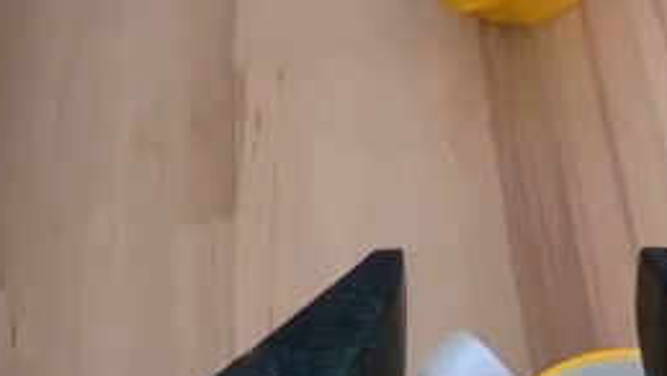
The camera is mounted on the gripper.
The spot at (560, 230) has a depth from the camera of 33.8 centimetres.
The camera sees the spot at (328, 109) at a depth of 37.8 centimetres.
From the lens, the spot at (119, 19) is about 41.5 centimetres away.
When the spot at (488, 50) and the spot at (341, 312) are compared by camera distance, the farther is the spot at (488, 50).
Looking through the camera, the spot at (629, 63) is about 36.6 centimetres away.
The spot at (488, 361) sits 22.6 centimetres from the camera.
